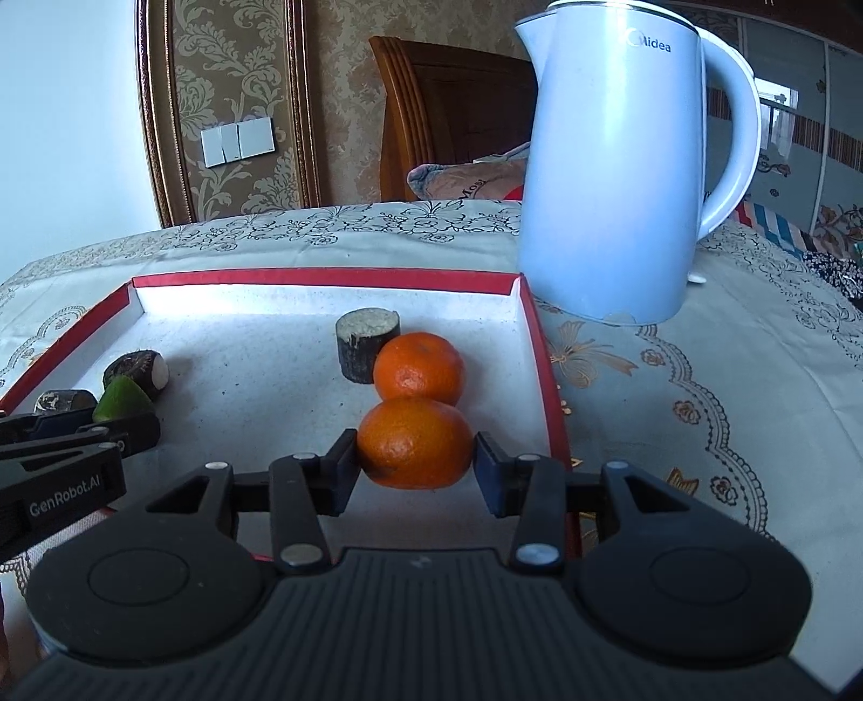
### What is the distance between the green fruit at pixel (124, 400) and the tangerine at pixel (411, 441), measured point to point (inches)?
5.9

### What's the minimum gripper opening that fits around the tangerine at pixel (411, 441) (inches)?
1.5

### Quick one: depth of the tangerine at pixel (411, 441) (inches)?
4.8

### What's the distance from my viewpoint to the green fruit at pixel (124, 400) (inches)?
6.3

### What is the distance between the camera and the kettle at pixel (615, 210) (inches)?
9.1

